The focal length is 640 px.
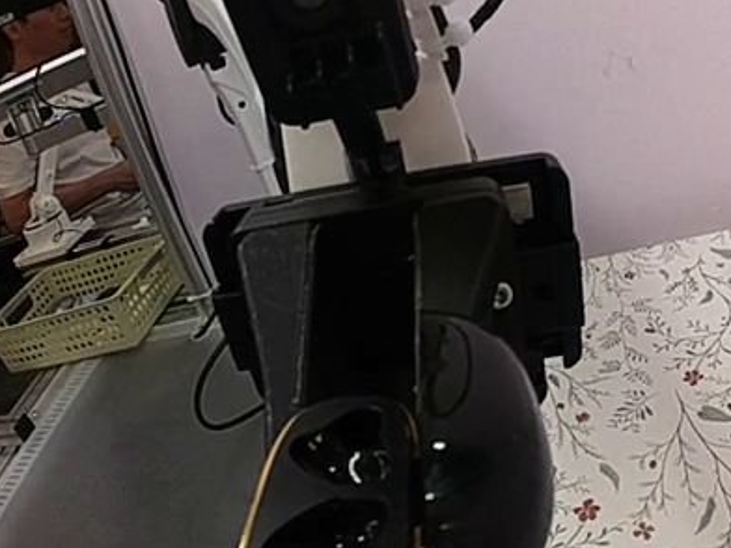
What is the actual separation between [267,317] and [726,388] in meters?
0.471

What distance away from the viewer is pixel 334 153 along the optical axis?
17.0 cm

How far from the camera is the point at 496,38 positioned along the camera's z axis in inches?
25.76

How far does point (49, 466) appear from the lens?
2.152ft

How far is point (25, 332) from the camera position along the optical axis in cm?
85.6

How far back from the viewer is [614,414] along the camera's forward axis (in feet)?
1.609

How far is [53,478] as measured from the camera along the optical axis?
2.087ft

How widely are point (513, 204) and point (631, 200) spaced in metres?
0.637

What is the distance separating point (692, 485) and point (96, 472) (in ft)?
1.889

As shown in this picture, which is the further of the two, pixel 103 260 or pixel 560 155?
pixel 103 260

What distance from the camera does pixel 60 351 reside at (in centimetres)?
86.5

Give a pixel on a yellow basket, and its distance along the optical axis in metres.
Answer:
[82, 308], 0.809 metres

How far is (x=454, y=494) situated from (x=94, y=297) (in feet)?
3.490

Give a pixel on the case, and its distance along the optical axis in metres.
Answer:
[344,535], 0.079 metres

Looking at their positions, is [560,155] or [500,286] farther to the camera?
[560,155]

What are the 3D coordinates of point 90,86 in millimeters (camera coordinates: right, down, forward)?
(-406, -271, 848)

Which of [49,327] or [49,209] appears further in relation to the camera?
[49,209]

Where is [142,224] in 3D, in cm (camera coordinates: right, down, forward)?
(-45.6, -9.9, 124.6)

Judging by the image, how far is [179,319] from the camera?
877mm
